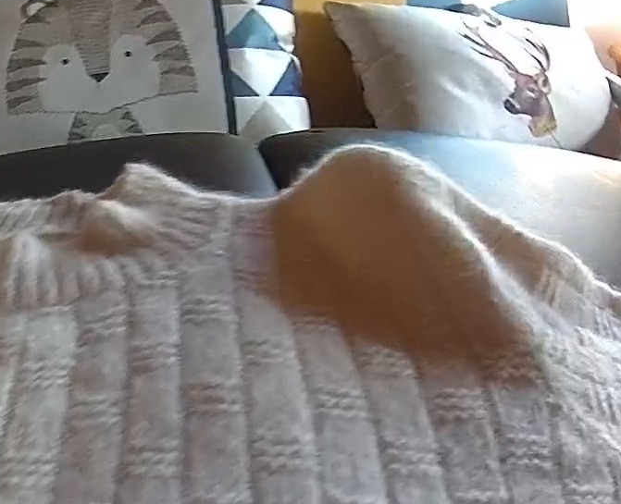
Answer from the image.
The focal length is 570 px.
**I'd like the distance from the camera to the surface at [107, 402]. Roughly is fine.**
Around 146 mm.

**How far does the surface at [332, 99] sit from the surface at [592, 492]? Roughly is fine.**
~740 mm

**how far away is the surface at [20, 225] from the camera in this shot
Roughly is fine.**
It's 210 mm away.

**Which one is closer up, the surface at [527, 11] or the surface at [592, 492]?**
The surface at [592, 492] is nearer.

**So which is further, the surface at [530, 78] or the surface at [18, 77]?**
The surface at [530, 78] lies farther out.

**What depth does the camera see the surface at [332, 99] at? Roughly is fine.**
Looks like 820 mm.

